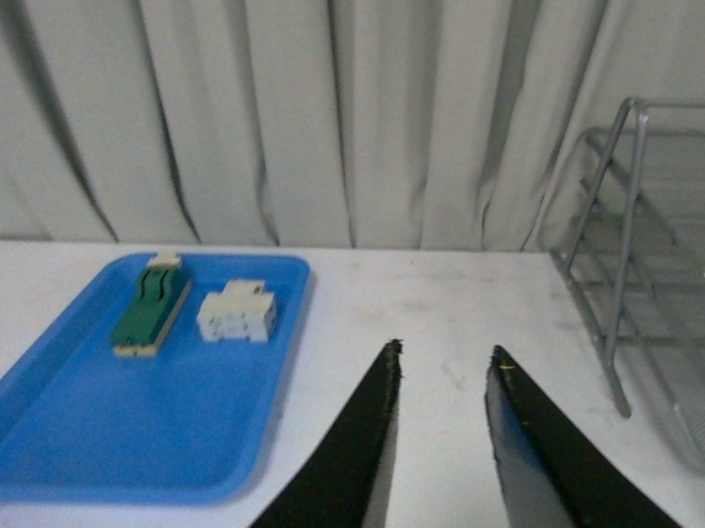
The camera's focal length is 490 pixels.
<question>Could a parallel gripper set to 4.8 centimeters close around the white block near (238, 311)?
[A] Yes
[B] No</question>
<answer>[B]</answer>
<question>For this image, determine the depth of the green-and-cream block near (149, 306).
[A] 104.5 centimeters
[B] 28.4 centimeters
[C] 54.5 centimeters</question>
<answer>[C]</answer>
